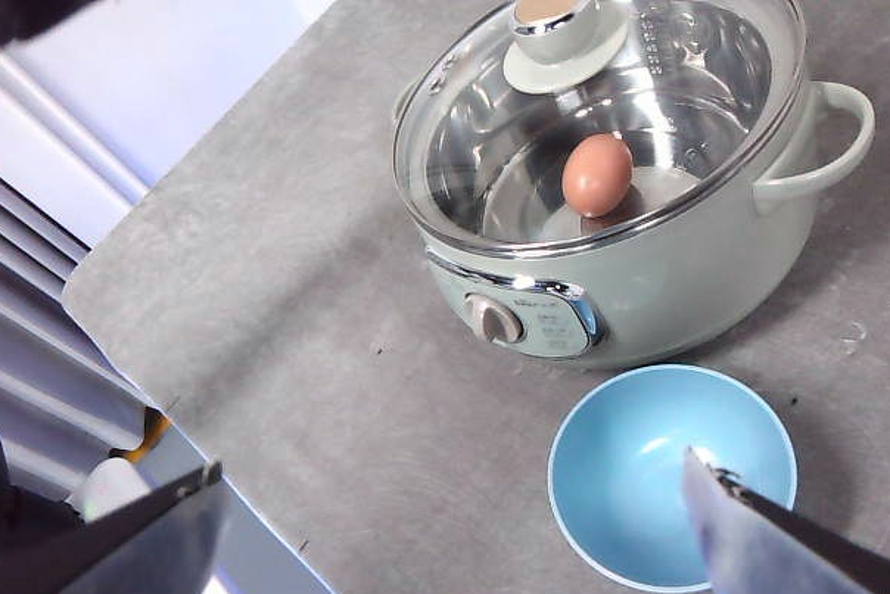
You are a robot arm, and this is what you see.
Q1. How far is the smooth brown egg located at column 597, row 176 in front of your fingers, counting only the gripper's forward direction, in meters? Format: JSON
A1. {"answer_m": 0.314}

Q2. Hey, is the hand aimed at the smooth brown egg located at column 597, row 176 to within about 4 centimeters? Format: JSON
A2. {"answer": false}

